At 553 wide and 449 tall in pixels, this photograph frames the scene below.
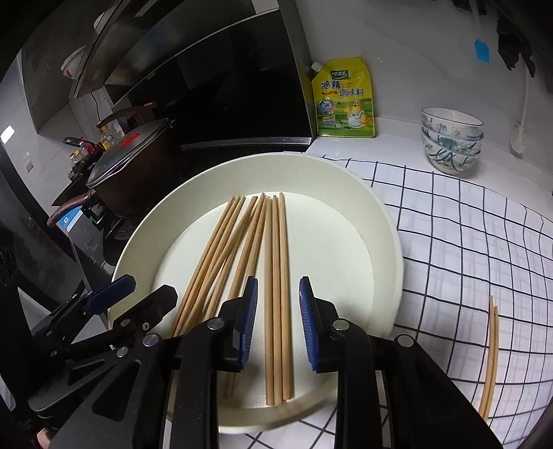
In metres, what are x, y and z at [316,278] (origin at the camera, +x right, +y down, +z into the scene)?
(0.037, 0.042, 0.200)

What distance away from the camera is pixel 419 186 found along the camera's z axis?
0.26m

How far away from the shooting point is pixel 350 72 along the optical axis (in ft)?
1.04

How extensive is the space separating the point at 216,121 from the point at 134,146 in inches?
12.15

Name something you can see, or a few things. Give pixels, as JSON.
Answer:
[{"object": "checked cloth", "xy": [466, 241]}]

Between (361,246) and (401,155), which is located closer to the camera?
(361,246)

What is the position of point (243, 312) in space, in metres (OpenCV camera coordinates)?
(-0.015, 0.034, 0.088)

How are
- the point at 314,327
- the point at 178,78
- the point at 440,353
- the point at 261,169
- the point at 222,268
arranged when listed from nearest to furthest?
the point at 314,327 < the point at 440,353 < the point at 222,268 < the point at 261,169 < the point at 178,78

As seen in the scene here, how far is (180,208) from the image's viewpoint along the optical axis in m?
0.28

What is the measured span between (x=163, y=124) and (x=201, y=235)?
202mm

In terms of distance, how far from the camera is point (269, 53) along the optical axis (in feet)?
0.95

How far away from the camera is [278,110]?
15.56 inches

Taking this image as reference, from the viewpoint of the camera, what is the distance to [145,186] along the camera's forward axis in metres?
0.28

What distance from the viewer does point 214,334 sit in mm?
71

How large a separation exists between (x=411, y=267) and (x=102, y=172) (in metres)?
0.43

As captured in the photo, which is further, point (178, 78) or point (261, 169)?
point (178, 78)

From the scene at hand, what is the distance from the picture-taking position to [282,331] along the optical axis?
169 mm

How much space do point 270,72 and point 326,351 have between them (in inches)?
17.51
